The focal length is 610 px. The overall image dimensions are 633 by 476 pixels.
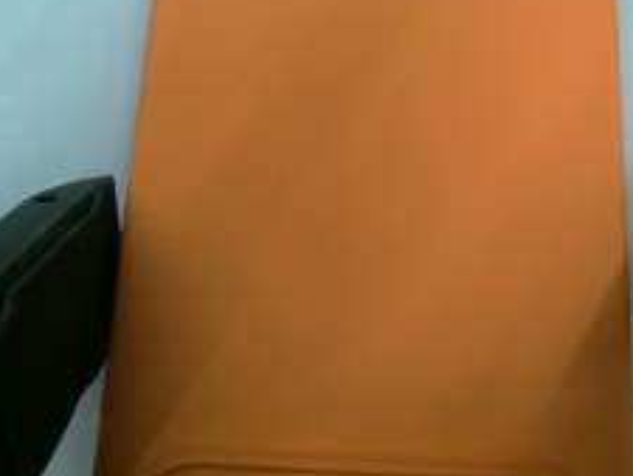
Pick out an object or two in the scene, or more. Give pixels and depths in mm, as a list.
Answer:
- orange case (372, 195): 87 mm

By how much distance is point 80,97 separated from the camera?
0.353 ft

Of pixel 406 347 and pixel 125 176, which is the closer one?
pixel 406 347

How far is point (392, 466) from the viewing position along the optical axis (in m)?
0.08

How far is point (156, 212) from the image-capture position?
0.09m

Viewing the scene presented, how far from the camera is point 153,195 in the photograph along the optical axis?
0.288 feet

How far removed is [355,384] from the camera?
8.2cm

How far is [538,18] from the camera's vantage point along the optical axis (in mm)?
90

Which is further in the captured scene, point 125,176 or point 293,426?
point 125,176

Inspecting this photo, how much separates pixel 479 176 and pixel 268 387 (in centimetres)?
4.1

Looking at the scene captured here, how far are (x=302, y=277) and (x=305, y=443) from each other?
0.072 feet

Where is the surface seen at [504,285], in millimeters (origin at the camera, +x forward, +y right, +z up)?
(84, 26, -7)

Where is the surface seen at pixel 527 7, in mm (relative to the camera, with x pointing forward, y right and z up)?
(90, 32, 35)

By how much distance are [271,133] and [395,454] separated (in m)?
0.05

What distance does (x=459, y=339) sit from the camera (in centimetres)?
8.3

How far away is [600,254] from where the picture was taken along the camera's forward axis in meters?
0.08
